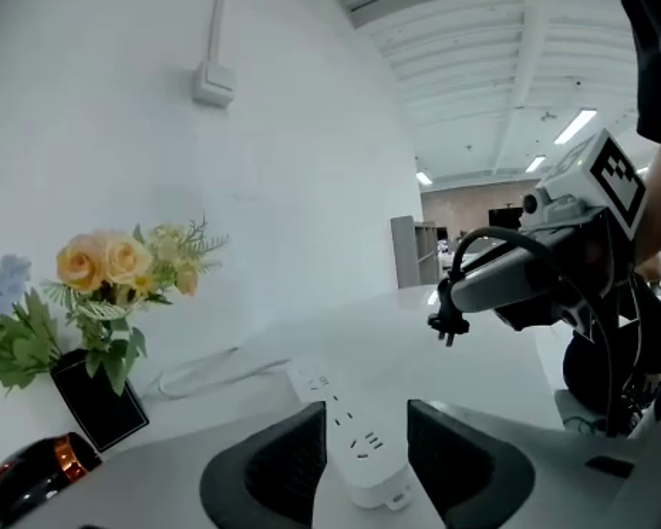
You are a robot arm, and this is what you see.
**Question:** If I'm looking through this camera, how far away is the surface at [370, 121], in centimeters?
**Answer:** roughly 122.6 cm

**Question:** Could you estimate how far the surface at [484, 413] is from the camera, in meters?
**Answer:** roughly 0.151 m

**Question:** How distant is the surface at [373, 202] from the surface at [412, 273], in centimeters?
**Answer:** roughly 53.3 cm

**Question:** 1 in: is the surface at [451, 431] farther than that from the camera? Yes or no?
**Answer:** yes

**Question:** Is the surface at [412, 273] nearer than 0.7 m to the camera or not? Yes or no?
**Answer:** no

